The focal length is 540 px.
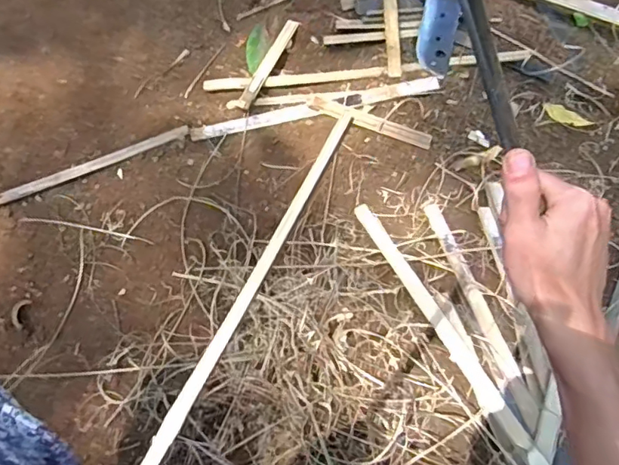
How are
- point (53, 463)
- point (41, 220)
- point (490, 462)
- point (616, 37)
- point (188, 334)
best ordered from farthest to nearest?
point (616, 37) > point (41, 220) > point (188, 334) > point (490, 462) > point (53, 463)

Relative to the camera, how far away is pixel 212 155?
3.389 feet

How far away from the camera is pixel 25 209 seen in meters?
1.00

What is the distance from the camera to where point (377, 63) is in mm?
1096

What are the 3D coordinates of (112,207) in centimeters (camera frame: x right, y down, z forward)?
(-36.2, -4.6, 99.3)

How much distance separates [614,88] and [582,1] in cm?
22.1

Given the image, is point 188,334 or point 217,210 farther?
point 217,210

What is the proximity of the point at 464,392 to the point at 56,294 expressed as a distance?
0.69 m

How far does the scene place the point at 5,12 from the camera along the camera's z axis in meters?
1.26

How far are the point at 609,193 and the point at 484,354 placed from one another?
0.44 meters

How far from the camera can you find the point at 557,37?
121.7 centimetres

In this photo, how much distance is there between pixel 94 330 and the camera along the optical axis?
88.2cm

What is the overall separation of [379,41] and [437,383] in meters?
0.69

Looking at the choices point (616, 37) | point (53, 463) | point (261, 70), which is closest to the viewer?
point (53, 463)

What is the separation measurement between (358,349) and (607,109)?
30.90 inches

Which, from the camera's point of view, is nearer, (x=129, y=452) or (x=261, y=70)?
(x=129, y=452)

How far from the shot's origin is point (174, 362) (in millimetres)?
849

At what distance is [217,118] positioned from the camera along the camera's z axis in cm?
107.0

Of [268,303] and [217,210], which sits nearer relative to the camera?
[268,303]

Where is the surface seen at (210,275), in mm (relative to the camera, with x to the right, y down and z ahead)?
(-171, 73, 932)

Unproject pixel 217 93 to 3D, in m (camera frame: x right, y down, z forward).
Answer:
(-0.188, -0.282, 1.097)

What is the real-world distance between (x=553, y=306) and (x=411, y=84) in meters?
0.77

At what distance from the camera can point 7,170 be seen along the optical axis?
105.5cm
